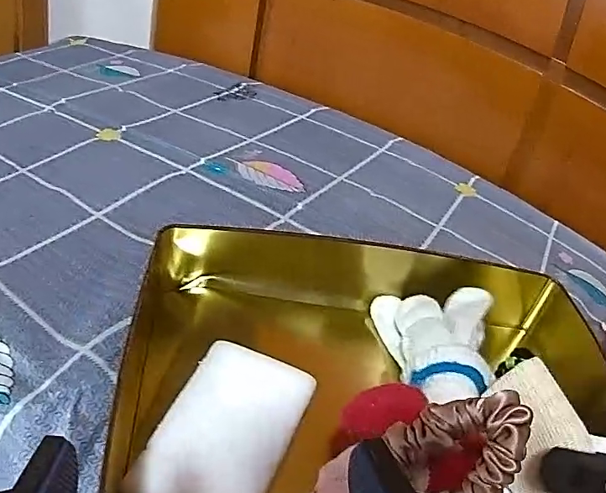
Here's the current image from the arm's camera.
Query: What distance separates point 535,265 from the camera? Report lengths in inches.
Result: 17.8 in.
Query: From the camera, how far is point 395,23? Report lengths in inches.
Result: 23.5 in.
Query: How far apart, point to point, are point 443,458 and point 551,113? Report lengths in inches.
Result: 19.6 in.
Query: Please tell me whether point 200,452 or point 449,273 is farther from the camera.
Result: Point 449,273.
